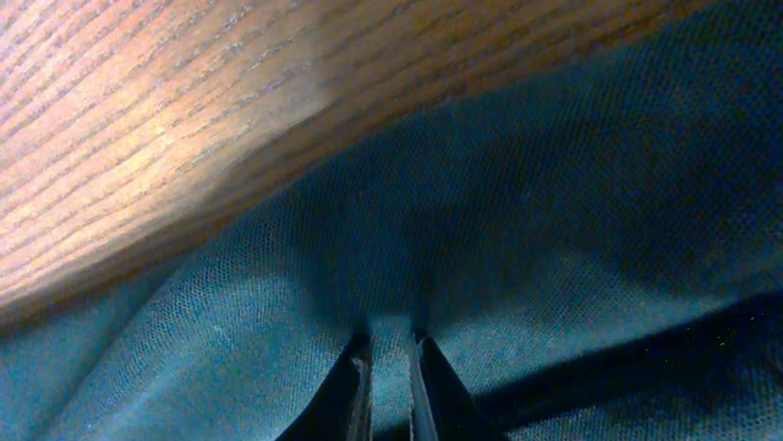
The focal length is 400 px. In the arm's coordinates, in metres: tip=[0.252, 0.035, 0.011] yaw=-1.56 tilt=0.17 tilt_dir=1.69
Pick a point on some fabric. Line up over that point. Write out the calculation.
Fabric: pixel (551, 219)
Going straight down, the gripper lands at: (395, 328)
Error right in the picture ≈ 0.035 m
Error up in the picture ≈ 0.033 m
Picture right, in the arm's axes = (cos(yaw), sin(yaw)) = (cos(-1.56), sin(-1.56)) = (0.011, -1.000)
Picture up, in the arm's axes = (-sin(yaw), cos(yaw)) = (1.000, 0.011)
Move = error right × picture right + error up × picture up = 0.035 × (0.011, -1.000) + 0.033 × (1.000, 0.011) = (0.033, -0.035) m
New position = tip + move = (0.252, 0.035) + (0.033, -0.035) = (0.285, 0.000) m
Length of the move = √(0.033² + (-0.035)²) = 0.048 m
Lined up before moving (within 0.02 m)? 0.048 ≥ 0.02, so no
